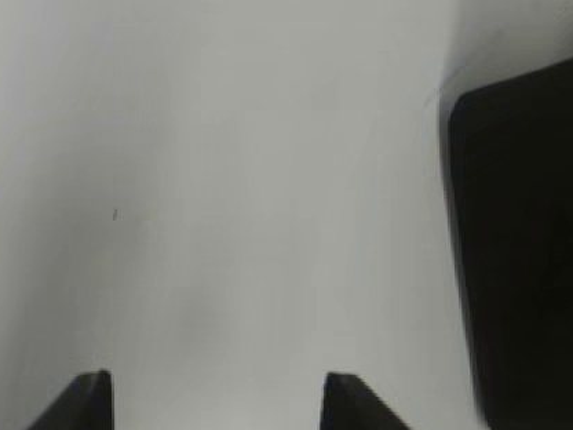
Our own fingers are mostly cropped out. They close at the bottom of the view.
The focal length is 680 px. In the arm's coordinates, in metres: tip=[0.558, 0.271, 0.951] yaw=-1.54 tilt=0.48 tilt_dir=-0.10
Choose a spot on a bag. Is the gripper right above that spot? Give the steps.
Bag: pixel (551, 251)
Going straight down, the gripper lands at: (181, 357)
Gap right in the image ≈ 0.126 m
Gap up in the image ≈ 0.042 m
Image right, in the arm's axes = (cos(yaw), sin(yaw)) = (cos(-1.54), sin(-1.54)) = (0.031, -1.000)
Image up, in the arm's axes = (-sin(yaw), cos(yaw)) = (1.000, 0.031)
Move = gap right × image right + gap up × image up = 0.126 × (0.031, -1.000) + 0.042 × (1.000, 0.031) = (0.046, -0.125) m
Goal = tip + move = (0.558, 0.271) + (0.046, -0.125) = (0.604, 0.146) m
Length of the move = √(0.046² + (-0.125)²) = 0.133 m
Lined up (within 0.02 m)? 0.133 ≥ 0.02, so no
